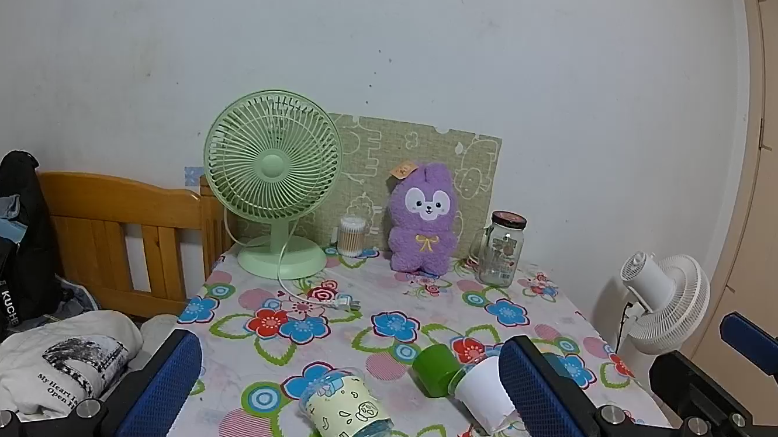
Which of the green fan or the purple plush toy would a right-to-left scan of the image pass over second?
the green fan
If a tool must reach the purple plush toy from the side facing the green fan, is that left or right, from the camera's view?
left
